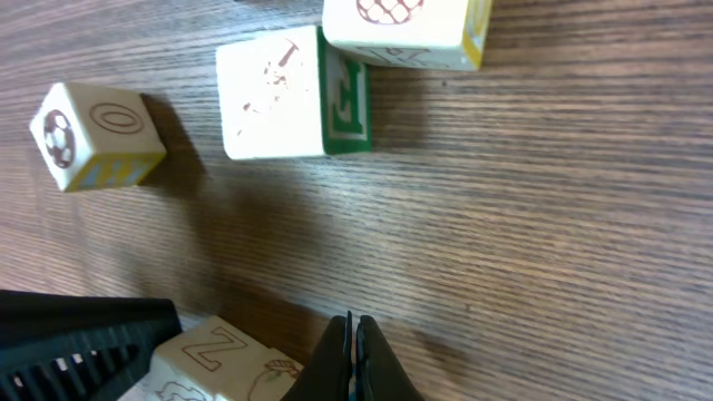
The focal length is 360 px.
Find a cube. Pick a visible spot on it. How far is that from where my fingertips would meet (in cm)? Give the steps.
Where the fingertips would meet: pixel (352, 332), depth ≈ 9.5 cm
Cube: pixel (293, 87), depth ≈ 8.4 cm
Ahead = object depth - fingertip depth = 8.4 - 9.5 = -1.1 cm
Right of the fingertips ≈ -1.4 cm
Down from the fingertips ≈ -6.1 cm
Distance = sqrt(ahead^2 + right^2 + down^2) = sqrt((-1.1)^2 + (-1.4)^2 + (-6.1)^2) = 6.4 cm
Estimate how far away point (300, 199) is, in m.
0.124
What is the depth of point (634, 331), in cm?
8.7
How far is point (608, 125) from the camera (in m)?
0.084
